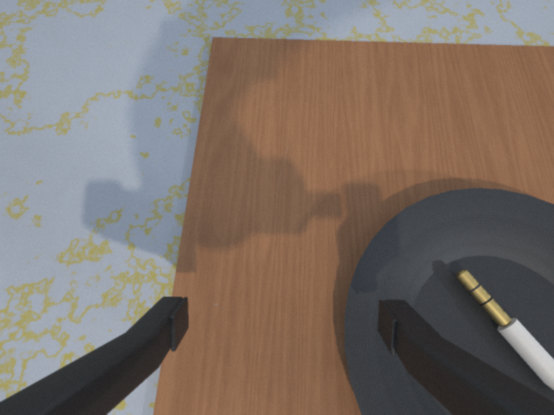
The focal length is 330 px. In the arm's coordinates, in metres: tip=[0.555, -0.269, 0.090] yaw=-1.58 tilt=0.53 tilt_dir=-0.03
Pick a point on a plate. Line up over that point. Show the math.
Plate: pixel (427, 279)
Going straight down, the gripper lands at: (282, 320)
Gap right in the picture ~ 0.074 m
Gap up in the picture ~ 0.021 m
Picture right, in the arm's axes = (cos(yaw), sin(yaw)) = (cos(-1.58), sin(-1.58)) = (-0.009, -1.000)
Picture up, in the arm's axes = (-sin(yaw), cos(yaw)) = (1.000, -0.009)
Move = gap right * picture right + gap up * picture up = 0.074 * (-0.009, -1.000) + 0.021 * (1.000, -0.009) = (0.020, -0.074) m
Goal = tip + move = (0.555, -0.269) + (0.020, -0.074) = (0.575, -0.343) m
Length of the move = sqrt(0.020**2 + (-0.074)**2) = 0.077 m
Already lined up (within 0.02 m)? 0.077 >= 0.02, so no
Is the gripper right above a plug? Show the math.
Plug: pixel (512, 330)
Going straight down, the gripper lands at: (282, 320)
Gap right in the picture ~ 0.104 m
Gap up in the picture ~ -0.003 m
Picture right, in the arm's axes = (cos(yaw), sin(yaw)) = (cos(-1.58), sin(-1.58)) = (-0.009, -1.000)
Picture up, in the arm's axes = (-sin(yaw), cos(yaw)) = (1.000, -0.009)
Move = gap right * picture right + gap up * picture up = 0.104 * (-0.009, -1.000) + (-0.003) * (1.000, -0.009) = (-0.004, -0.104) m
Goal = tip + move = (0.555, -0.269) + (-0.004, -0.104) = (0.551, -0.373) m
Length of the move = sqrt((-0.004)**2 + (-0.104)**2) = 0.104 m
Lined up (within 0.02 m)? 0.104 >= 0.02, so no
